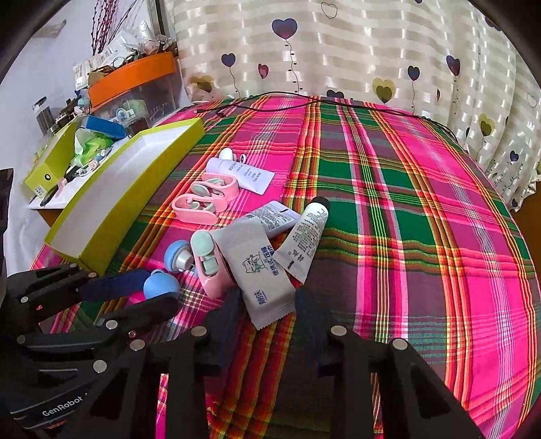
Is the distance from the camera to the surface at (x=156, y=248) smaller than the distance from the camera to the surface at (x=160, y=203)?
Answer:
Yes.
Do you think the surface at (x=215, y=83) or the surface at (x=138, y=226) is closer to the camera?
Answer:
Looks like the surface at (x=138, y=226).
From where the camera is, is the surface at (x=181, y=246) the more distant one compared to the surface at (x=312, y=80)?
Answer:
No.
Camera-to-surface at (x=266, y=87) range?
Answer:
Around 47.7 cm.
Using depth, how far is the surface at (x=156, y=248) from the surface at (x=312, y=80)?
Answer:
The distance is about 53.5 cm.
